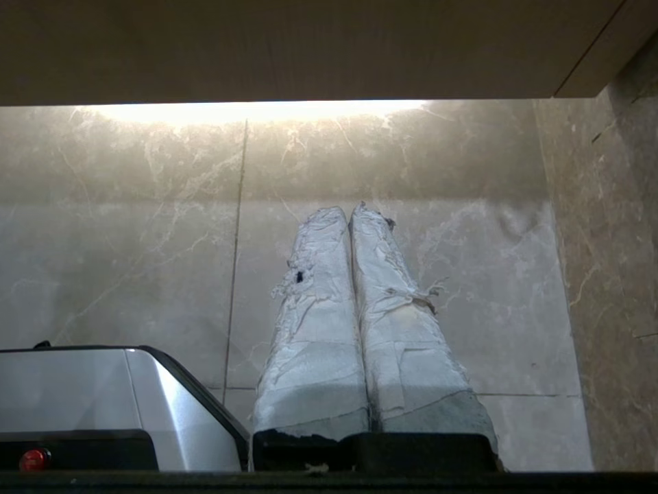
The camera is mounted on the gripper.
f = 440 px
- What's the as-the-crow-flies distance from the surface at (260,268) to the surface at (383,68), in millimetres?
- I get 382 millimetres.
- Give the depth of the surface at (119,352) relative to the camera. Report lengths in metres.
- It's 0.490 metres away.
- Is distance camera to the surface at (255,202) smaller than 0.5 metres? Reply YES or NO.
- NO.
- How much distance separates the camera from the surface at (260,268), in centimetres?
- Estimated at 76.9 centimetres.
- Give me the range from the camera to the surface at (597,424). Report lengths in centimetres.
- I'd estimate 66.3 centimetres.
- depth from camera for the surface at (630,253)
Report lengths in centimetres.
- Somewhere near 59.4 centimetres.
